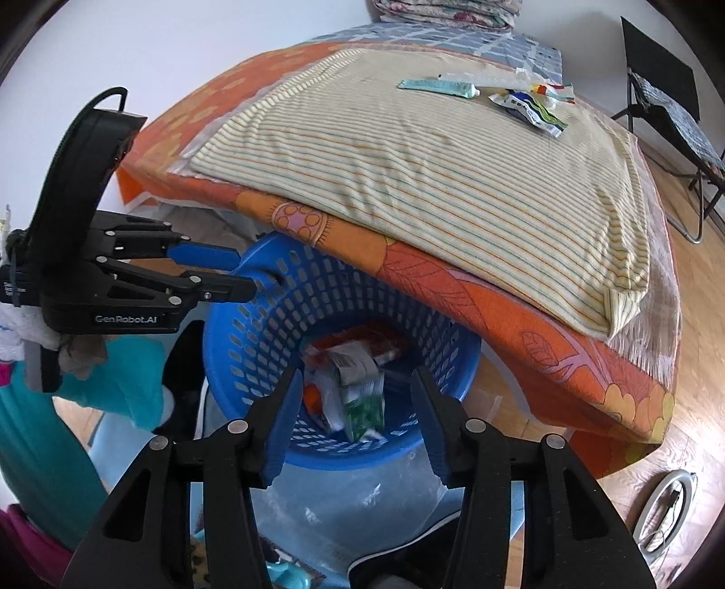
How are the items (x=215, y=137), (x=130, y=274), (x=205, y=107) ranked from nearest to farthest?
(x=130, y=274), (x=215, y=137), (x=205, y=107)

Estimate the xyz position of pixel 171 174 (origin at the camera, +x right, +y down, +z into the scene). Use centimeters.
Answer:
(-26.3, -18.1, 30.3)

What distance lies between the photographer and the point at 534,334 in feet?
0.510

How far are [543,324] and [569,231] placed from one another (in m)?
0.091

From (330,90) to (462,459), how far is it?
16.73 inches

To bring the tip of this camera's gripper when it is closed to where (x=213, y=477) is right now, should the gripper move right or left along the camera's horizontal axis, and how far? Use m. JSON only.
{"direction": "left", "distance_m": 0.036}

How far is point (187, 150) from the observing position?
1.014ft

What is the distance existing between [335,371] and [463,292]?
0.850 feet

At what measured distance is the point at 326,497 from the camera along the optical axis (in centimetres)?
35.3

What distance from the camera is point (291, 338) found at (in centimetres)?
40.4

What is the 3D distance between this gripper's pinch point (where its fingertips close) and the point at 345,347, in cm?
26.0

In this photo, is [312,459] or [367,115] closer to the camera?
[312,459]

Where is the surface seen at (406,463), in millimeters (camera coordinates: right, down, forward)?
(77, 249, 372)

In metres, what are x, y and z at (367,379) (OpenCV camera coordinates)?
(0.014, 0.106, 0.369)

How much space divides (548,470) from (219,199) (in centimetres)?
31.6

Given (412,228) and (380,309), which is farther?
(380,309)

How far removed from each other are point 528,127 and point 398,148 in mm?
179

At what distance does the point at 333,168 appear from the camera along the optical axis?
23.0cm

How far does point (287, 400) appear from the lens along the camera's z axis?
0.297ft

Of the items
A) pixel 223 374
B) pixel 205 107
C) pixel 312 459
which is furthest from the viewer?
pixel 205 107

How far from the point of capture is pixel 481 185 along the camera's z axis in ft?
0.664

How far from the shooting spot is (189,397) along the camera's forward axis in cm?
42.5

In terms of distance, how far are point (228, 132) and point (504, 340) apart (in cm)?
38.5

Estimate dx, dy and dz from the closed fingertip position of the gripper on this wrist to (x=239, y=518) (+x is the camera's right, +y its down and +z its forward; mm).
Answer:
(-26, 10, -87)

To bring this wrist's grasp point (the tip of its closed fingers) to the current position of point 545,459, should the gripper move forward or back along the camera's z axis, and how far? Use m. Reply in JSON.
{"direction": "back", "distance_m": 0.076}

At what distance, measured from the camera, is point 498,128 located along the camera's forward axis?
238 mm
